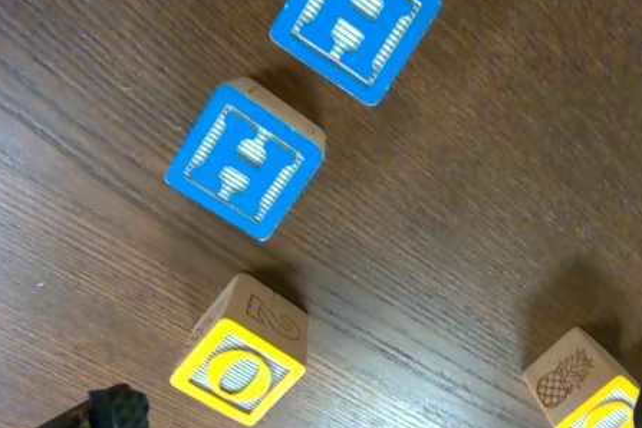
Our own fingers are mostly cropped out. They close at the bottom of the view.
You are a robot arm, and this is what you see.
Whether the cube at (240, 369) is to the gripper's right. No.
